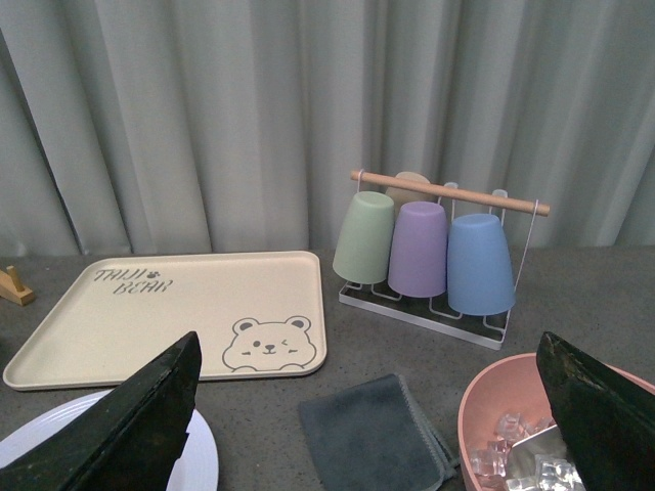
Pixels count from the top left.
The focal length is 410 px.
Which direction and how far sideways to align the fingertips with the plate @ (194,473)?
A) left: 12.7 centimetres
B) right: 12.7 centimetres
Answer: A
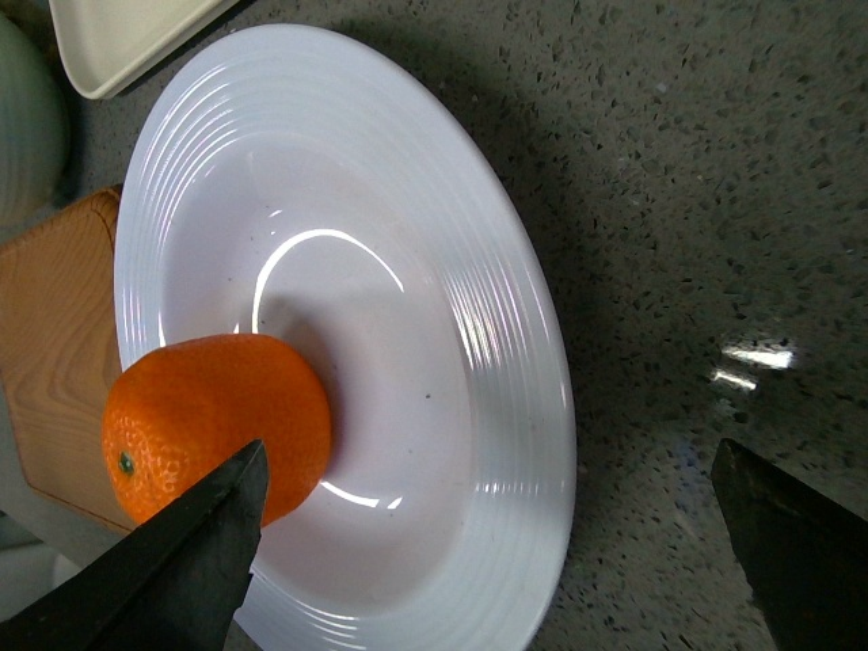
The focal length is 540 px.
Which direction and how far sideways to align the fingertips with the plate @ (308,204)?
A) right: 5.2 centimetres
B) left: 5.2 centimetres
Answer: B
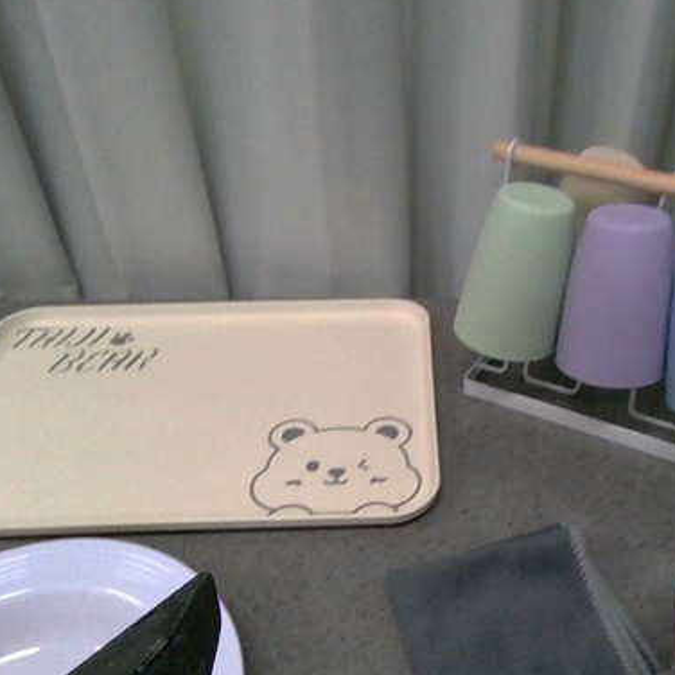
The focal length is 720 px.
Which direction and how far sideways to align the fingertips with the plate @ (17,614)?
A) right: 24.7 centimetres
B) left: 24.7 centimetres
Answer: B
